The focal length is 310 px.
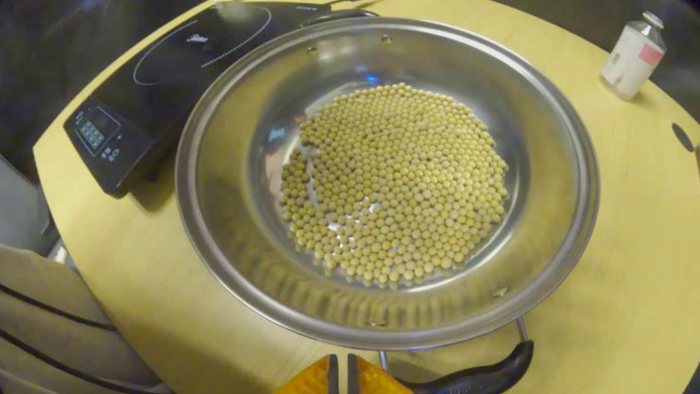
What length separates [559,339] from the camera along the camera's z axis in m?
0.164

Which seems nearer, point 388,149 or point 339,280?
point 339,280

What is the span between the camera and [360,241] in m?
0.196

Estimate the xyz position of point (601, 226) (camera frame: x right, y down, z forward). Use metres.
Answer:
(0.228, 0.018, 0.202)

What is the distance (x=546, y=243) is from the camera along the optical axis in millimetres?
152

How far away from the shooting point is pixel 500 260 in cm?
17.3

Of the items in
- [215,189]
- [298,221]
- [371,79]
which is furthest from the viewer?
[371,79]

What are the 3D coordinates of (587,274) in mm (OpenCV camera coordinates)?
(199, 62, 185)

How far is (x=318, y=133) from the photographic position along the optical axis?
0.752ft

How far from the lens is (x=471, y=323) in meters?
0.126

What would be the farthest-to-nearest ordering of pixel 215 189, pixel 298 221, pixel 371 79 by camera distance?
pixel 371 79 → pixel 298 221 → pixel 215 189

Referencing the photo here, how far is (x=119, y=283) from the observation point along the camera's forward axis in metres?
0.205

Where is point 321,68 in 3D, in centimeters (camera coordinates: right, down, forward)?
(-2.3, -12.4, 23.2)

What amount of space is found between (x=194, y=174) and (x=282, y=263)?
8.2cm

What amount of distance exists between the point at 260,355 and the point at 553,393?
9.01 inches

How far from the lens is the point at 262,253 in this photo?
0.170 metres

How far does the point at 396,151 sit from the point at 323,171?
2.23 inches

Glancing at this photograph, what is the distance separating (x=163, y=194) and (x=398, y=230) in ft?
0.687

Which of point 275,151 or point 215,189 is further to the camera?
point 275,151

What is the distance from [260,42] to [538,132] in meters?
0.261

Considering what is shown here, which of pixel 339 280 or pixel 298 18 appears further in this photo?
pixel 298 18

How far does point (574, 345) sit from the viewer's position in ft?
0.520
